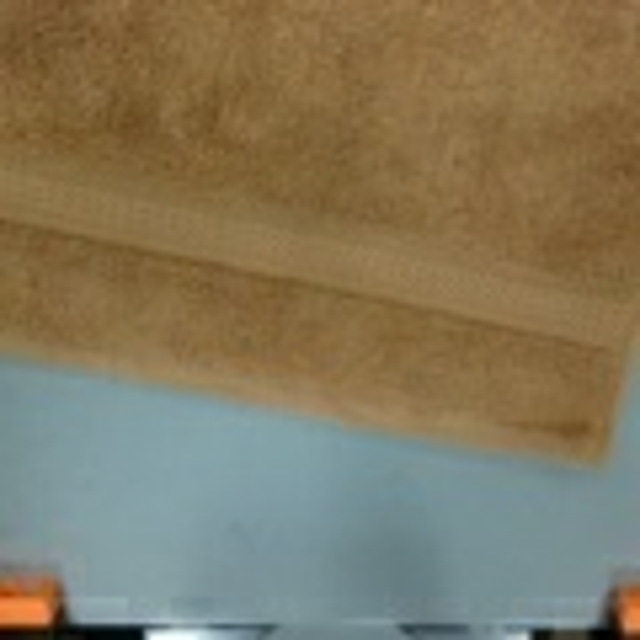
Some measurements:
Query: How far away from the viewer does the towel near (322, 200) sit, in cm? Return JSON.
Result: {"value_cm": 31.3}
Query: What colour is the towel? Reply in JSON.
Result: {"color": "brown"}
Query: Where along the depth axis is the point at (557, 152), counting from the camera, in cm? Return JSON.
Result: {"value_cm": 30.5}
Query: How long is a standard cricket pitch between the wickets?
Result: A standard cricket pitch is 22 yards long, or about 20 metres.
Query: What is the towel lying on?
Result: The towel is lying on a flat, pale blue-grey surface.
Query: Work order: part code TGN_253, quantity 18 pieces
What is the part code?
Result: The part code is TGN_253.
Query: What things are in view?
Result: A towel, a flat surface and two orange pieces at the bottom corners are in view.
